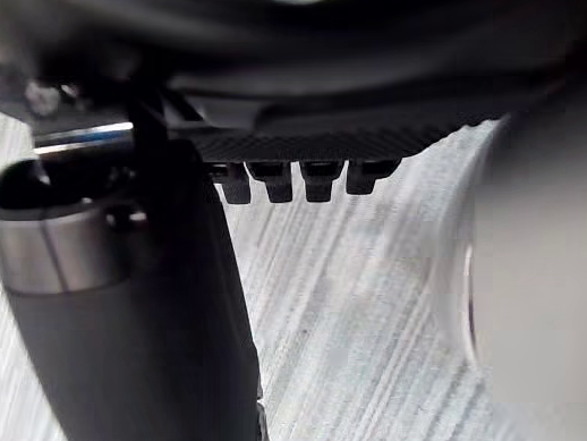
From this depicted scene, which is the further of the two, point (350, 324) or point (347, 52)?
point (350, 324)

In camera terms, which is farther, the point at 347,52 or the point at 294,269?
the point at 294,269

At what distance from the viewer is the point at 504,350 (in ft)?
0.311

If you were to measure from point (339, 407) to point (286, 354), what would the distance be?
13.6 cm

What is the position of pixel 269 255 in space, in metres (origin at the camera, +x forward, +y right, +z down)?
(0.714, -0.051, 0.076)

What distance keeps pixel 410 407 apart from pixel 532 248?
55.7cm

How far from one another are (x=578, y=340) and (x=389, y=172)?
83 mm

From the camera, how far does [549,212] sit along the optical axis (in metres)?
0.080

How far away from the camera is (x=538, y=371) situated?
0.269 ft

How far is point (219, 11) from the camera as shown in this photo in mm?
40

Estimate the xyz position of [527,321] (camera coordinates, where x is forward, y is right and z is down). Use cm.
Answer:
(8.4, 5.7, 2.5)

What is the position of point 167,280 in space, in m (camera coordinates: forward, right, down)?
(0.044, -0.017, 0.008)

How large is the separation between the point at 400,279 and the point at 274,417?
366 millimetres

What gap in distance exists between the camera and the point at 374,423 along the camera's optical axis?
558 millimetres

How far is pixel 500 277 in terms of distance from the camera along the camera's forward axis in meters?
0.094

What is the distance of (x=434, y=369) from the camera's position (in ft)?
1.743

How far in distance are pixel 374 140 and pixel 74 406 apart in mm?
62

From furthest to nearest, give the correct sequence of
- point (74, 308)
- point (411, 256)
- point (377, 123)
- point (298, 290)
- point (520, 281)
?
point (298, 290)
point (411, 256)
point (520, 281)
point (377, 123)
point (74, 308)

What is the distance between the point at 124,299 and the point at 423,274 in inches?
22.75

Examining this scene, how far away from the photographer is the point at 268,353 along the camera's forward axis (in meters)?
0.677

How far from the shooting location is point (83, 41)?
4.1cm

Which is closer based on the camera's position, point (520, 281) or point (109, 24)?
point (109, 24)

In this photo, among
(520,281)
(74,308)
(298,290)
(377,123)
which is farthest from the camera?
(298,290)
